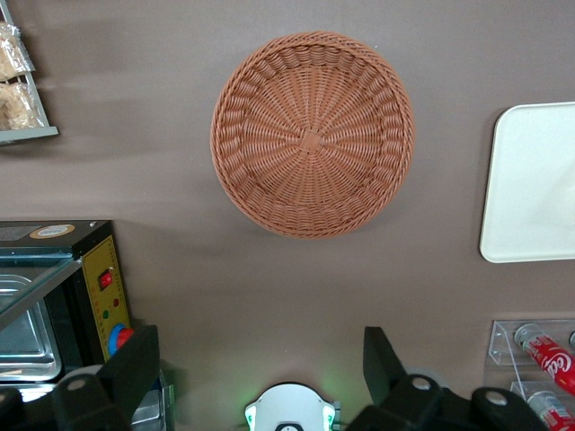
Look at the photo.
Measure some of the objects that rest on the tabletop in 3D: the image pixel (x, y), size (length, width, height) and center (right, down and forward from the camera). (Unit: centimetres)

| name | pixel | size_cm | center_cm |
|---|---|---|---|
| brown wicker basket | [313, 134] | [28.4, 28.1, 6.0] | [3.6, -11.1, 52.9] |

